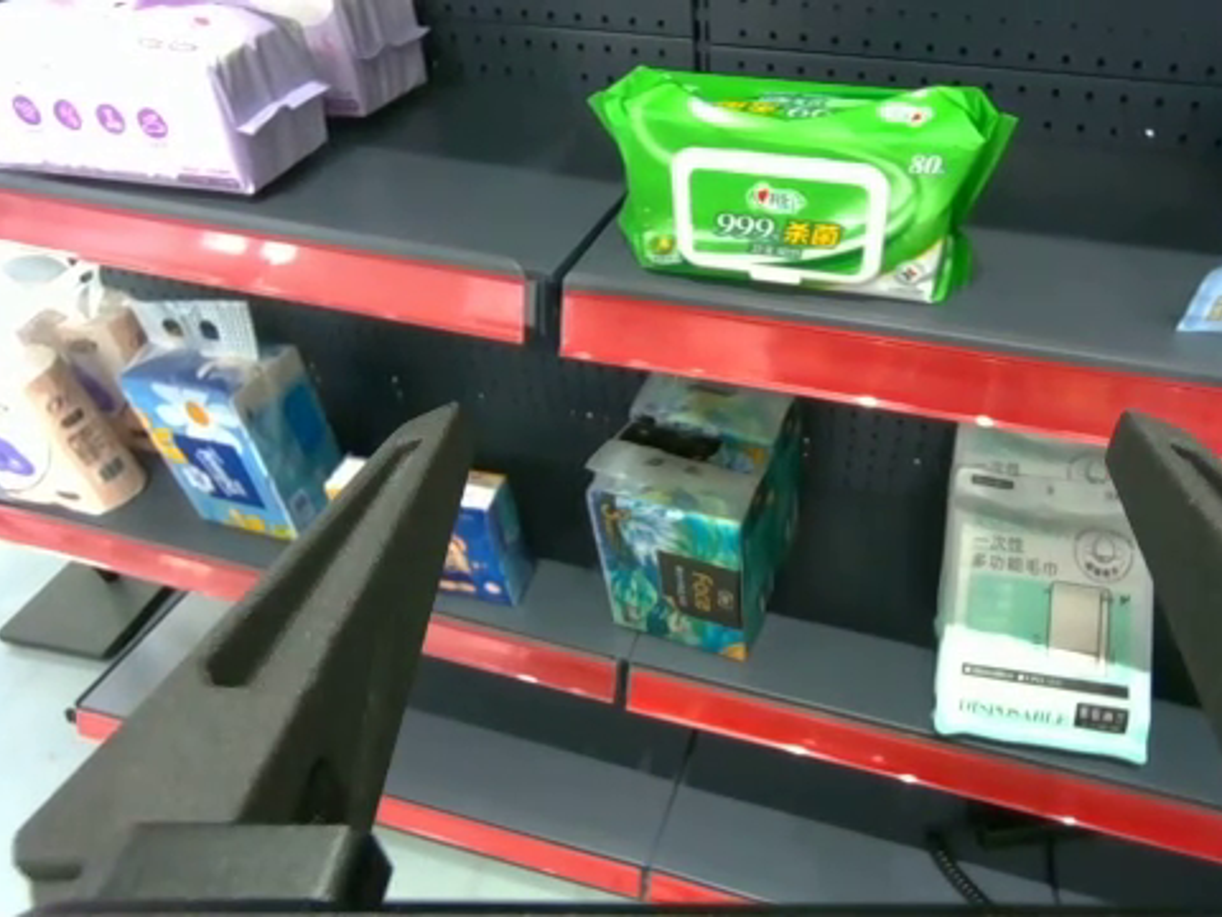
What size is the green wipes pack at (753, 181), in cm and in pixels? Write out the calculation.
True size: about 18.4 cm
Opposite edges: (628, 173), (976, 196)
Size in pixels = sqrt((976 - 628)^2 + (196 - 173)^2) = 349 px
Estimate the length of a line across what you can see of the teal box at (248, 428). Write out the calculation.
True size: about 15.6 cm
Opposite edges: (173, 472), (312, 391)
Size in pixels = sqrt((312 - 173)^2 + (472 - 391)^2) = 161 px
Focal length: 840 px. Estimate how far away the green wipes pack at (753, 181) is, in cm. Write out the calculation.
Distance = focal length * true size / size in pixels = 840 * 18.4 / 349 = 44.3 cm
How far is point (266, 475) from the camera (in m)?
0.759
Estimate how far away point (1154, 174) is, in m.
0.602
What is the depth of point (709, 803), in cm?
100.3
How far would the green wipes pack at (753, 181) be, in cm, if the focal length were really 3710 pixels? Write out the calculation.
Distance = focal length * true size / size in pixels = 3710 * 18.4 / 349 = 195.6 cm
